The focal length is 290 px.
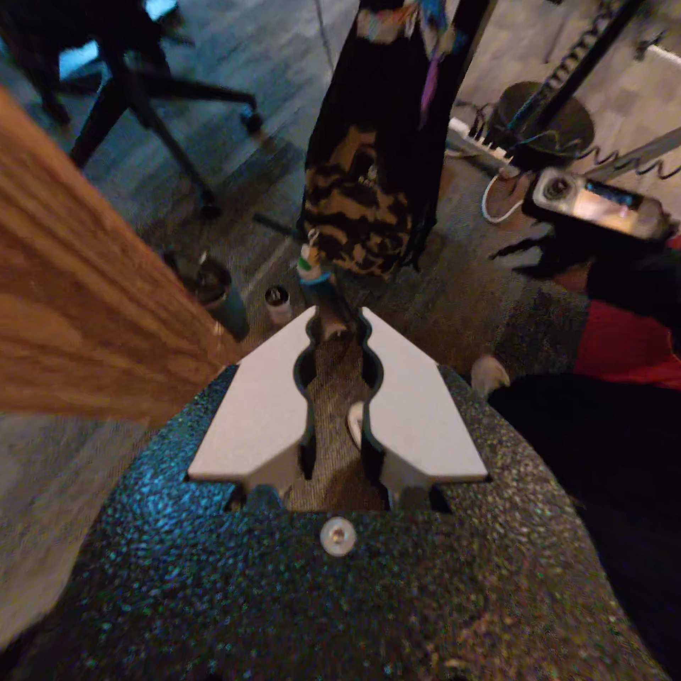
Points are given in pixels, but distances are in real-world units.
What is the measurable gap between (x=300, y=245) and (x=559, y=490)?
89.8 cm

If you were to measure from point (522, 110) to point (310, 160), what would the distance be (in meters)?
0.749

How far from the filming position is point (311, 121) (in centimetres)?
103.6

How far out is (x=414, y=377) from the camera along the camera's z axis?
91mm

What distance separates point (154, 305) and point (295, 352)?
0.269 metres

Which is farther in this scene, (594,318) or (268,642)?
(594,318)

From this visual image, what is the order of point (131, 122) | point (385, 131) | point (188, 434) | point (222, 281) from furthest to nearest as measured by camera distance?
point (131, 122) > point (222, 281) > point (385, 131) > point (188, 434)

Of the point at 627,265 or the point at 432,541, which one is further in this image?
the point at 627,265

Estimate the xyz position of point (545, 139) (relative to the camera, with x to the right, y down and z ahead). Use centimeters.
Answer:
(72.0, -70.5, 100.3)

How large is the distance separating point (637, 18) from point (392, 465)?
260.6cm

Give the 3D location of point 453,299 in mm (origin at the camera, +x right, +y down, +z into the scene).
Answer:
(346, -124, 873)

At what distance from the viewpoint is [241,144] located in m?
0.975

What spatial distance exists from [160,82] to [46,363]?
0.958 metres

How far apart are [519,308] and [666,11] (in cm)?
205.4

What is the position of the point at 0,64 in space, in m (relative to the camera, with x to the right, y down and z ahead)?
(-1.203, -0.977, 1.011)

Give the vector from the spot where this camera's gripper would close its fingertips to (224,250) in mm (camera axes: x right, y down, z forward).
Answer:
(-347, -256, 702)

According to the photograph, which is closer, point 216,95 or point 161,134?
point 161,134

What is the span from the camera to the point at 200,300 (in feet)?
1.750

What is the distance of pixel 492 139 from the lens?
996 millimetres

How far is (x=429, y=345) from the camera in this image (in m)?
0.824

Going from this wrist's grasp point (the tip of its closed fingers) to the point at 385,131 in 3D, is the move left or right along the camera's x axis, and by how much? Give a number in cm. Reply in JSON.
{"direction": "right", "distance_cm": 6.6}

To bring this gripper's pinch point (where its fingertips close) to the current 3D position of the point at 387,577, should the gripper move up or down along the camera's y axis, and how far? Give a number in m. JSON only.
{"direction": "down", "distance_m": 0.052}

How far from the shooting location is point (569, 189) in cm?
26.2

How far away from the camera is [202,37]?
1.107 metres

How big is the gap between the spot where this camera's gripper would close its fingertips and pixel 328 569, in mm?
118

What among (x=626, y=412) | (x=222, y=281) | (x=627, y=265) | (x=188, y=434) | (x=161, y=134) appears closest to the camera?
(x=188, y=434)

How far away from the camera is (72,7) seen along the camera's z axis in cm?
53.1
